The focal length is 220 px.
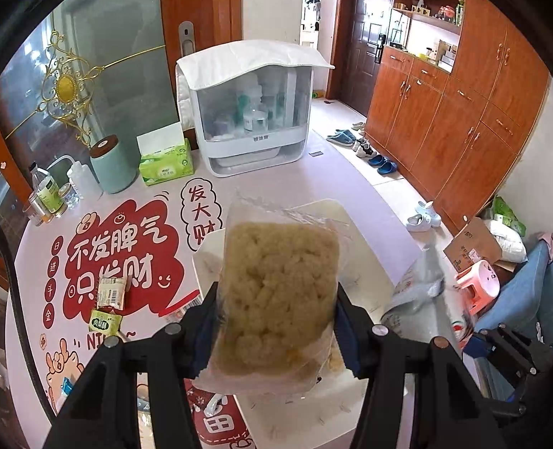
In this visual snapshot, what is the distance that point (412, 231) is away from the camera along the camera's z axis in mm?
1359

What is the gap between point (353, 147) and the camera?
190.0 cm

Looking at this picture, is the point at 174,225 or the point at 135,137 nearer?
the point at 174,225

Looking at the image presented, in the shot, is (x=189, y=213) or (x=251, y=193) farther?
(x=251, y=193)

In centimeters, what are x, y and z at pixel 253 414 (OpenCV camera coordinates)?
(-2.8, 24.1, 20.0)

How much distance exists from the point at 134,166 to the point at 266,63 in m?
0.445

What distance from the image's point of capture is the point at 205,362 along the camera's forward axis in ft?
0.238

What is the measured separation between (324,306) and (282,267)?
2.7 cm

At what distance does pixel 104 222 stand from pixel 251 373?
53.9cm

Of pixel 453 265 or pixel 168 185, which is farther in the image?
pixel 453 265

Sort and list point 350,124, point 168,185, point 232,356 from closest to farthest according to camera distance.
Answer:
point 232,356 → point 168,185 → point 350,124

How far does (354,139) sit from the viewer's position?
77.54 inches

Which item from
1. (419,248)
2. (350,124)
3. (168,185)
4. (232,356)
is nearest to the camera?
(232,356)

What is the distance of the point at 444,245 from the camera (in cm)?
129.3

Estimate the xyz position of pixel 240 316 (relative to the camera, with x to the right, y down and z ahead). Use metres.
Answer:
(-0.016, 0.040, 0.089)

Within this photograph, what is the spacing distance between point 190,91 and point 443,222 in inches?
74.40

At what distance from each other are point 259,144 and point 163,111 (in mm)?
319

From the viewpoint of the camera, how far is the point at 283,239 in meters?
0.096

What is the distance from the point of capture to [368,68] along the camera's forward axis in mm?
2044

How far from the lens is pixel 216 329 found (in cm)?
8.9

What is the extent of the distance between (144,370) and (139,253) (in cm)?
39.3

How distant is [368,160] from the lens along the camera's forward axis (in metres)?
1.827

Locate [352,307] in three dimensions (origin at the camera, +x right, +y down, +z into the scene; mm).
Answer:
(34, 37, 91)
